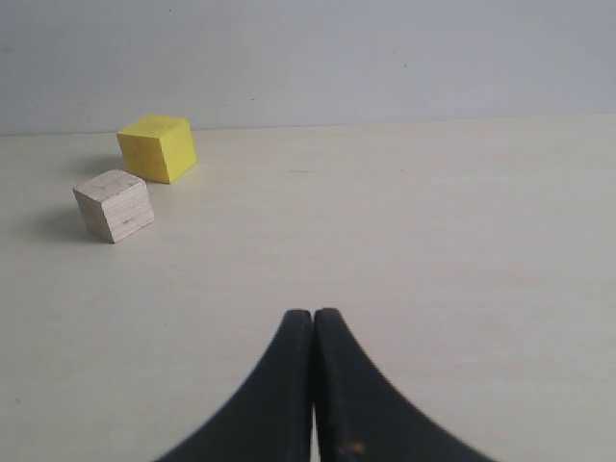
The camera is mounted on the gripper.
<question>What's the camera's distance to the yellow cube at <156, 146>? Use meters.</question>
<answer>0.545 meters.</answer>
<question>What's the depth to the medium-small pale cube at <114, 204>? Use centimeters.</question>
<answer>45.8 centimeters.</answer>
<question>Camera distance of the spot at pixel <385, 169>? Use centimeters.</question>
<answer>56.6 centimeters.</answer>
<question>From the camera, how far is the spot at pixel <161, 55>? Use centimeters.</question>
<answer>64.9 centimeters.</answer>
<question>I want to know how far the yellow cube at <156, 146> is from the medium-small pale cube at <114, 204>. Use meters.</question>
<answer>0.111 meters.</answer>
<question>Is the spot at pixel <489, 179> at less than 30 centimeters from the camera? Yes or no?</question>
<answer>No.</answer>
